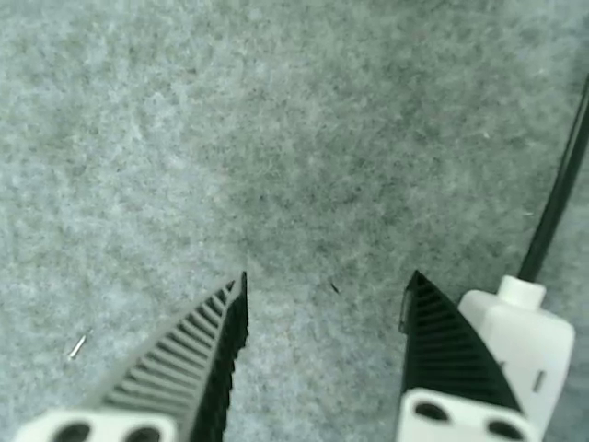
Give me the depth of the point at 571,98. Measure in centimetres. Approx. 10.7 centimetres
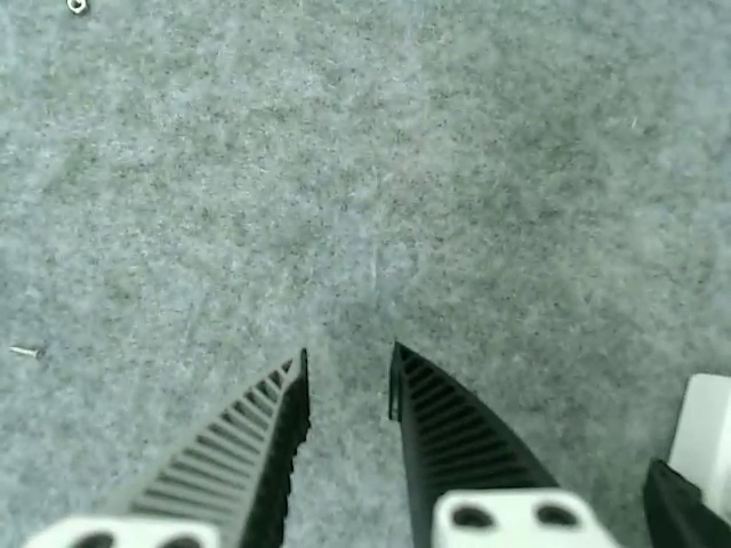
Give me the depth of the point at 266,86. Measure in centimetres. Approx. 14.2 centimetres
